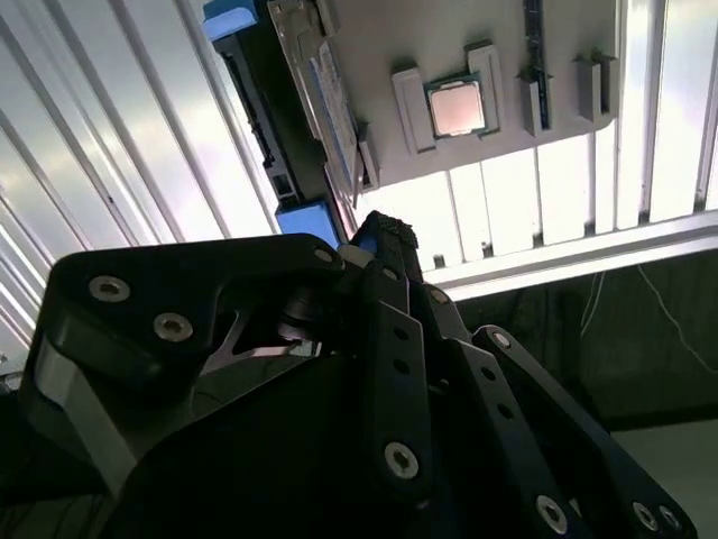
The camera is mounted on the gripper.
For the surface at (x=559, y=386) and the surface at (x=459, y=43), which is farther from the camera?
The surface at (x=459, y=43).
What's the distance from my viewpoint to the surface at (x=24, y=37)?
Approximately 0.287 m.
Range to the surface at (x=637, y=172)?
Approximately 0.324 m.
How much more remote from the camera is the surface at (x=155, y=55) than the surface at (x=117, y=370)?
Approximately 0.223 m.
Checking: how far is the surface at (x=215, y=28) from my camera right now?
Approximately 0.134 m.
